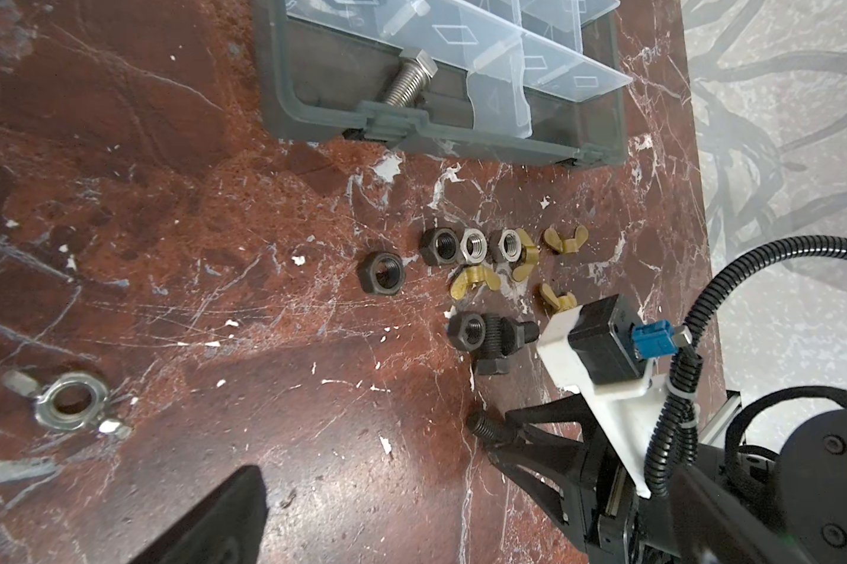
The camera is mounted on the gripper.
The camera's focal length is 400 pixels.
Operator: Robot, is the silver screw @ column 407, row 83 under 9 centimetres from your finger tips? (yes/no)
Robot: No.
Operator: To center the grey case @ column 306, row 112 on the gripper's axis, what sideways and vertical motion is required?
Robot: Left 6.8 centimetres, up 6.5 centimetres.
Operator: Straight-line distance, gripper fingertips to the containers @ column 460, row 3?
Robot: 22.3 centimetres.
